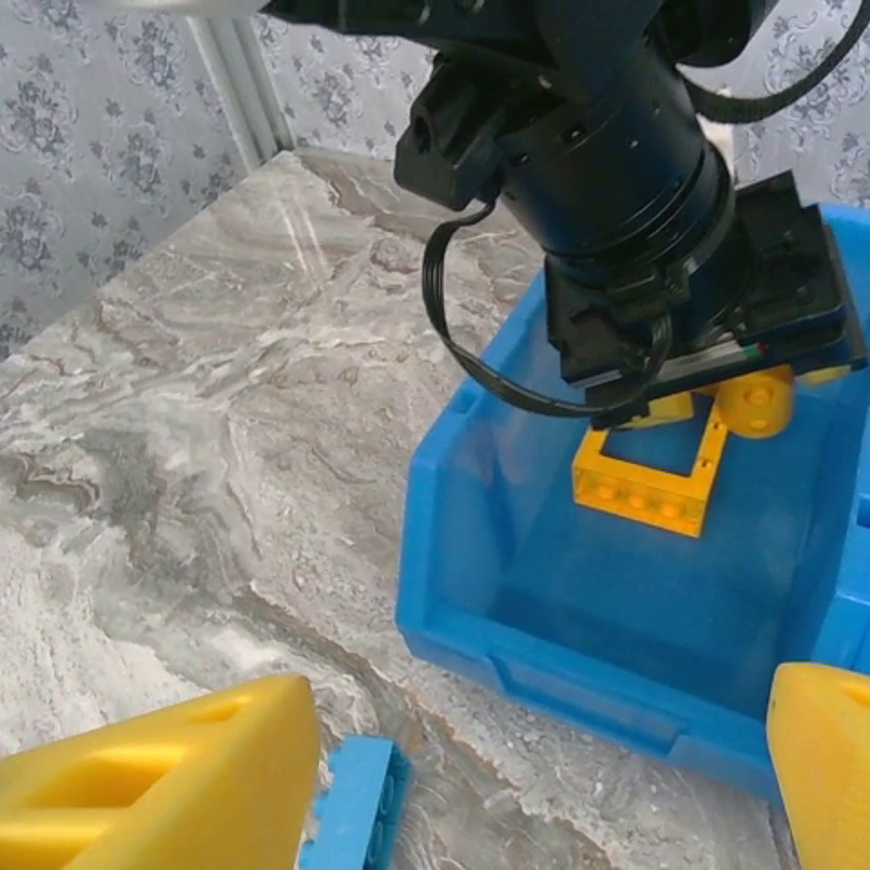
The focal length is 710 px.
Operator: By how much should the gripper move forward to bring its tips level with the blue bin at (x=646, y=635)? Use mm. Number only.
Robot: 174
Operator: Relative to my fingertips, how far to the side is the blue bin at (x=646, y=635)? Use mm. Number only. Positive means right.
Robot: 49
